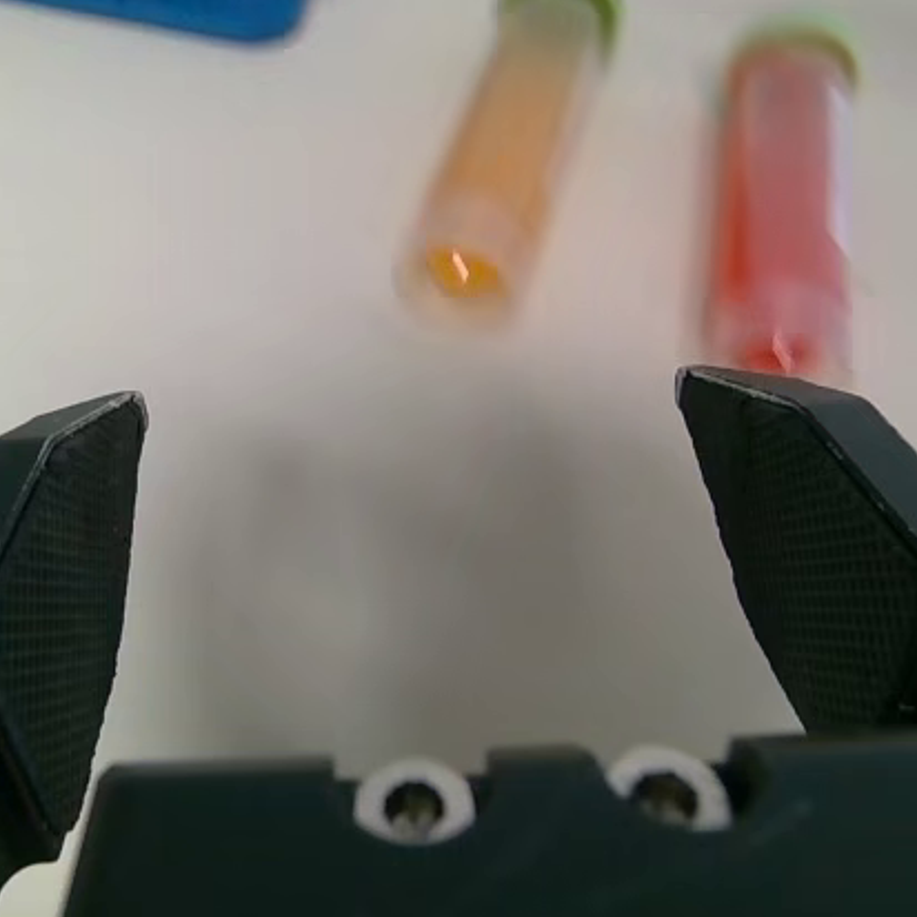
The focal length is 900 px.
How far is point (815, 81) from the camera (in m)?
0.220
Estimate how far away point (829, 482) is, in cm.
7.3
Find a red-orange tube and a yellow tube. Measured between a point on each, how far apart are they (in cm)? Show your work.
Red-orange tube: at (787, 196), depth ≈ 19.9 cm
Yellow tube: at (514, 132), depth ≈ 20.6 cm
Difference in the image plane ≈ 6.2 cm
Depth difference = 20.6 − 19.9 = 0.7 cm
Total distance = √(difference in the image plane² + depth difference²) = √(6.2² + 0.7²) = 6.2 cm
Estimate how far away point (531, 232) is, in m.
0.201
